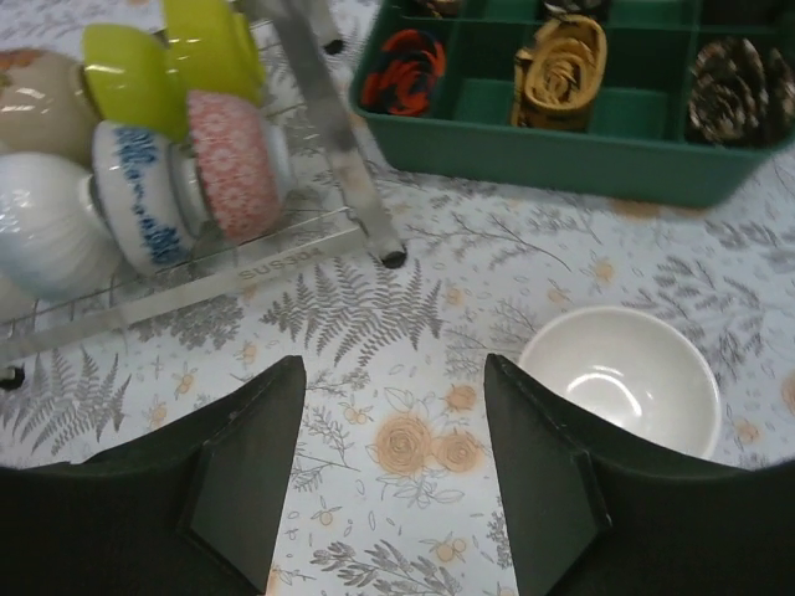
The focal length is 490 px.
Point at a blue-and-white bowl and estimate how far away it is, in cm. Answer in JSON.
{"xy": [150, 216], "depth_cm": 33.9}
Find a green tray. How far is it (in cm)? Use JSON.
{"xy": [634, 154], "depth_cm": 32.5}
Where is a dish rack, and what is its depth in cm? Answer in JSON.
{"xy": [277, 257], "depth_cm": 35.4}
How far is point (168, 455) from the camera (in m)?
0.07
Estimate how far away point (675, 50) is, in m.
0.36
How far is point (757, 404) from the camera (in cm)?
32.2
